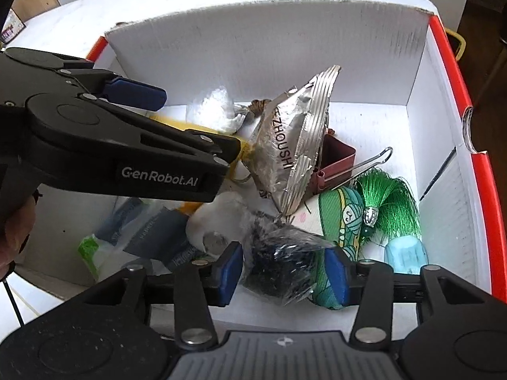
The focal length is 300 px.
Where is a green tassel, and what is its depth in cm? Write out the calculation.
Position in the image: (385, 193)
Edge pixels: (385, 172), (391, 238)
Apparent span = √((391 - 385)² + (238 - 172)²) = 66 px
Actual span ≈ 4.7 cm
Depth = focal length × actual span / apparent span = 300 × 4.7 / 66 = 21.4 cm
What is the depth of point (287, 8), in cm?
19.0
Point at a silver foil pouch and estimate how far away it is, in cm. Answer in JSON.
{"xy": [281, 159], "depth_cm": 17.9}
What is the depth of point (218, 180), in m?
0.13
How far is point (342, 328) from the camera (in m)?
0.18
